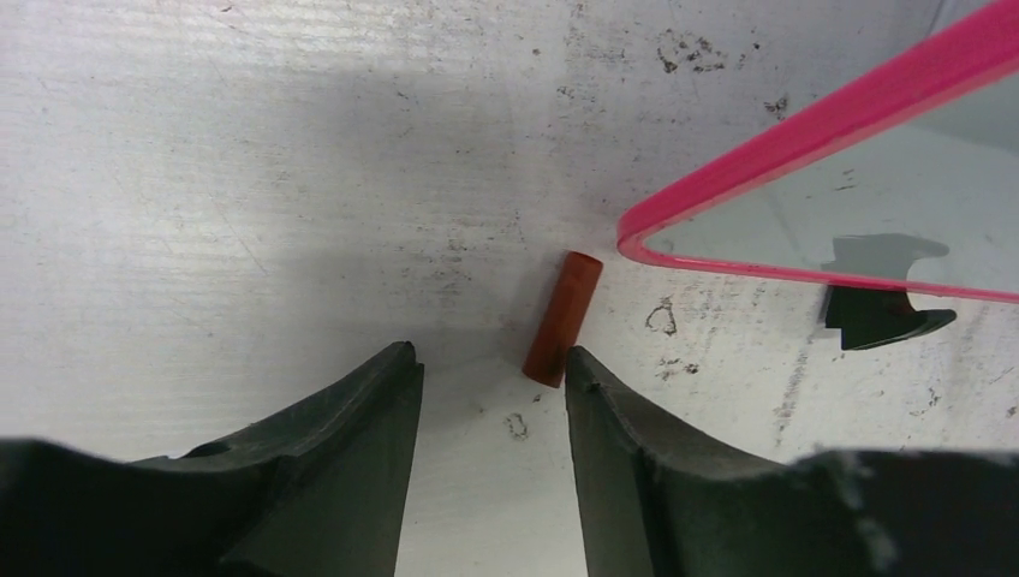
How wide is the thing at pixel [562, 317] where the fingers would close on it, in mm? A rough figure will do. Answer: 12
how big is the thing at pixel [562, 317] lengthwise
(Unit: mm) A rough figure will do. Answer: 43
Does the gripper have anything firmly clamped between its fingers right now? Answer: No, nothing is clamped.
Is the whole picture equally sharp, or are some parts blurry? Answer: No, the outer parts of the black gripper near the bottom corners look blurrier than the tabletop.
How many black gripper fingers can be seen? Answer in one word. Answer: Two
